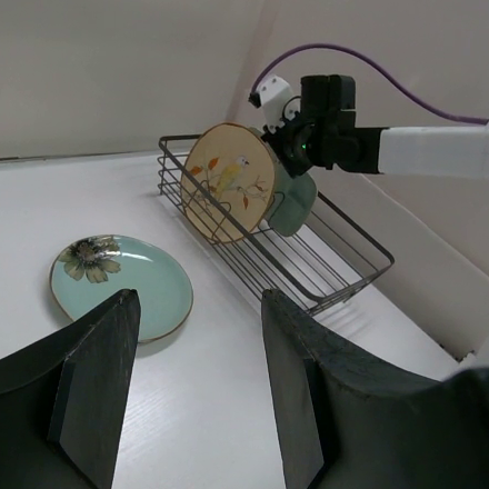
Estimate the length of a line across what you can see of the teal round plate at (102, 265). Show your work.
Real span ≈ 19.5 cm
Edge pixels: (54, 262), (190, 308)
Span in the image = √((190 - 54)² + (308 - 262)²) = 144 px
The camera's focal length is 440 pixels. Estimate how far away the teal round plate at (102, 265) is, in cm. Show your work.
Distance = focal length × real span / span in the image = 440 × 19.5 / 144 = 59.6 cm
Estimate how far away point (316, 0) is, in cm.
85.4
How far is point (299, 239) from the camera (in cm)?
89.3
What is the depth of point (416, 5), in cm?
73.1
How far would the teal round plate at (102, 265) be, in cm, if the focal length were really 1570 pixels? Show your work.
Distance = focal length × real span / span in the image = 1570 × 19.5 / 144 = 212.6 cm
